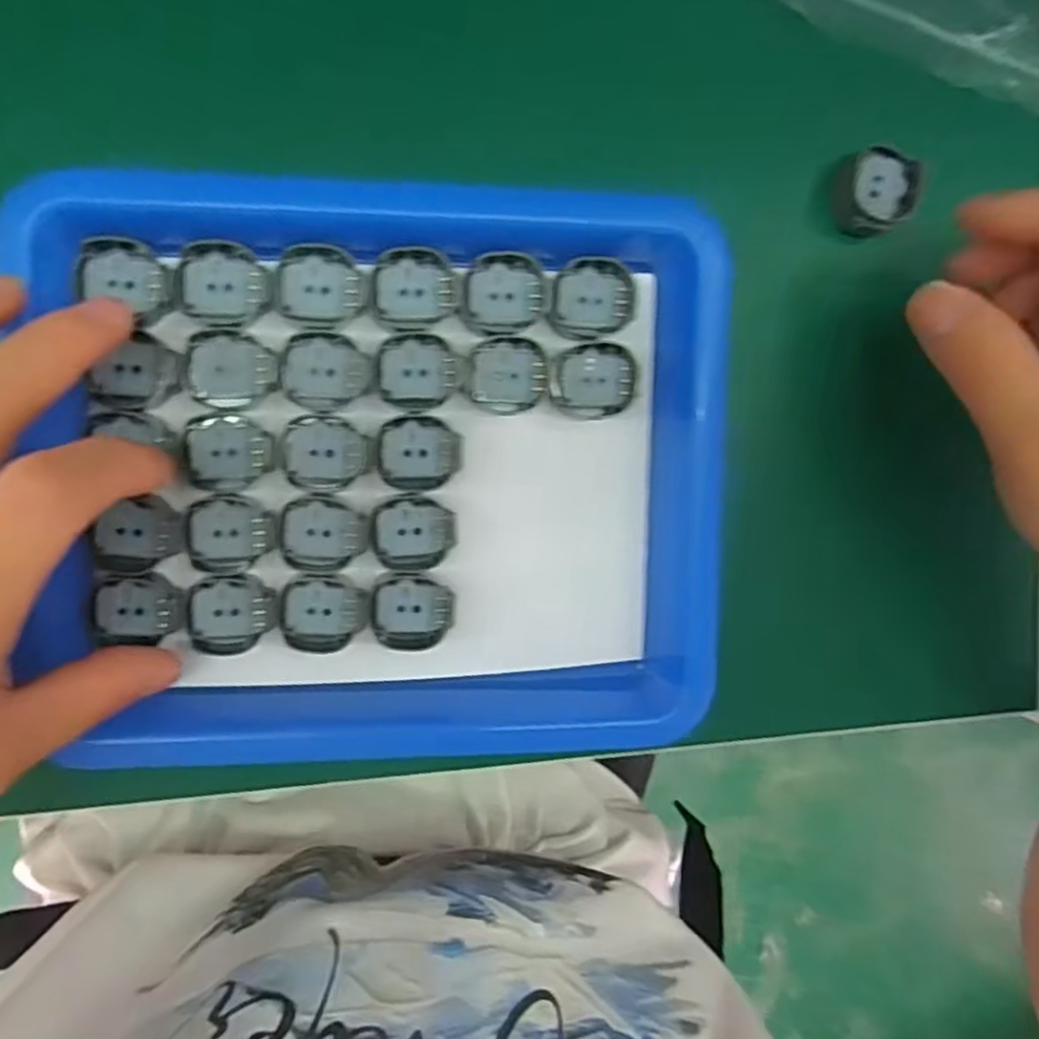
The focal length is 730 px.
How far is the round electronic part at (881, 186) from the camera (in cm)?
25.0
